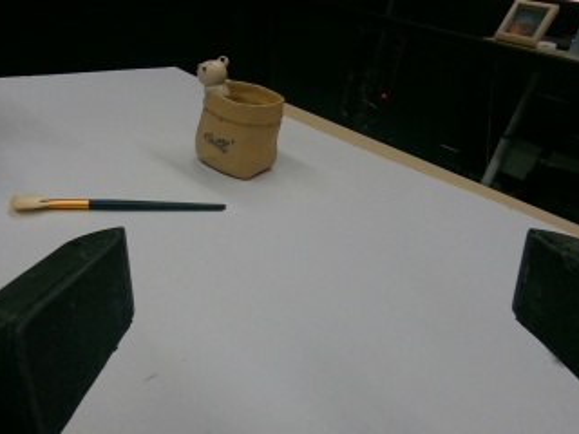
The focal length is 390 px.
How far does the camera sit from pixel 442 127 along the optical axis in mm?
1906

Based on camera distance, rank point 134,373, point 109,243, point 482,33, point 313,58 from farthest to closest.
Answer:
1. point 313,58
2. point 482,33
3. point 134,373
4. point 109,243

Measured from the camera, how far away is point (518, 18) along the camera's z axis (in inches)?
45.35

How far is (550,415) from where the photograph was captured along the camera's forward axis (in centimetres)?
21.7

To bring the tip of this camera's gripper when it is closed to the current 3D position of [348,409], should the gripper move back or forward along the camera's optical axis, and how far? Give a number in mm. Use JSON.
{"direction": "forward", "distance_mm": 89}

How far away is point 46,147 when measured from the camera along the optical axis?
389 mm

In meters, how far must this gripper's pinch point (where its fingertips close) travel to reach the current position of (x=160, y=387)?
0.14

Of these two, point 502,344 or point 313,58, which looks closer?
point 502,344

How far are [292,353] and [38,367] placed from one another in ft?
0.60

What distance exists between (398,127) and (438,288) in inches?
73.64

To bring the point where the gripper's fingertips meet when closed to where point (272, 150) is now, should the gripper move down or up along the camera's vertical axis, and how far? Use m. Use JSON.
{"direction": "up", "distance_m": 0.074}

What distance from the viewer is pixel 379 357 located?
233 mm

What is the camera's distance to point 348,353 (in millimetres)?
233

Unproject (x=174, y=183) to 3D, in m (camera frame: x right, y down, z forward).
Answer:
(-0.107, -0.031, 0.367)

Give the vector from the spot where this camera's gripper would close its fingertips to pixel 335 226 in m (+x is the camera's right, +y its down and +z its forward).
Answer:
(0.032, 0.002, 0.234)

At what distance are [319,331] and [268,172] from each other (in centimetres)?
21.2

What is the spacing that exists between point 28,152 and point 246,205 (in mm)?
221

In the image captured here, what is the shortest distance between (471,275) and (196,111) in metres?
0.40

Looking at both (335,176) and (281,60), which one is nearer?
(335,176)

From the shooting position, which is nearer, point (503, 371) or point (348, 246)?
point (503, 371)

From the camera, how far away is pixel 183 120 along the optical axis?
0.50m

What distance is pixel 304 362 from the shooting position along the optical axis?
22.2cm

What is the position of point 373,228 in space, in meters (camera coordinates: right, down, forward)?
(0.075, 0.010, 0.352)

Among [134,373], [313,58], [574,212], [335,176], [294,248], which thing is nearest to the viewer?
[134,373]

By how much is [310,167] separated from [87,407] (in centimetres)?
31.9

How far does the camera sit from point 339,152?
1.611 ft

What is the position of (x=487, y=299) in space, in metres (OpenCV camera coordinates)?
(0.148, 0.061, 0.293)
